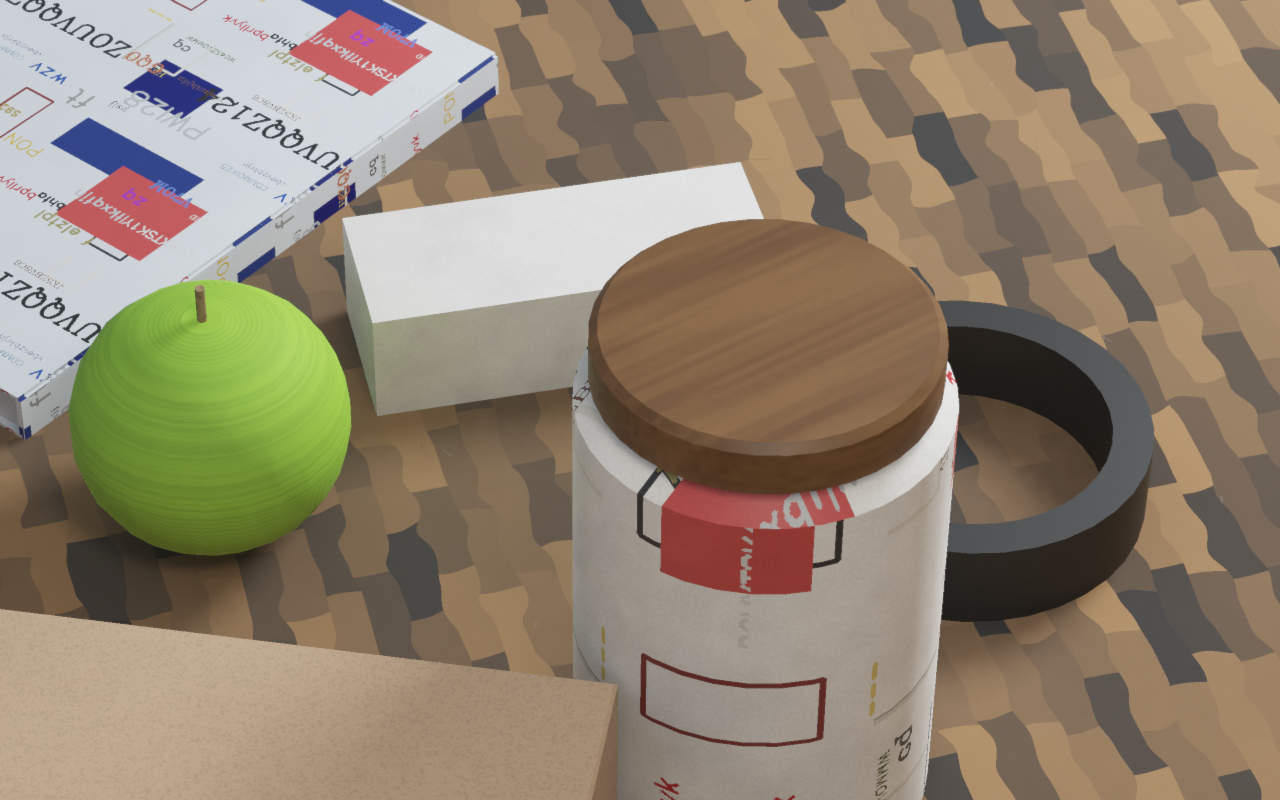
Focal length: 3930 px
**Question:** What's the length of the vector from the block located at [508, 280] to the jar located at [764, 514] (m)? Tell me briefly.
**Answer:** Straight line: 0.217 m.

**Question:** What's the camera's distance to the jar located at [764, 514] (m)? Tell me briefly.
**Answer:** Estimated at 0.837 m.

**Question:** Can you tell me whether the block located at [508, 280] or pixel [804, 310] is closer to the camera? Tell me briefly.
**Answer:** Going with pixel [804, 310].

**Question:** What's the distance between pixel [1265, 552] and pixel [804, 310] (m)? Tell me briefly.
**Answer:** ~0.205 m

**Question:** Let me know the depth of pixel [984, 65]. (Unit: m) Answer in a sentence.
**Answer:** It's 1.164 m away.

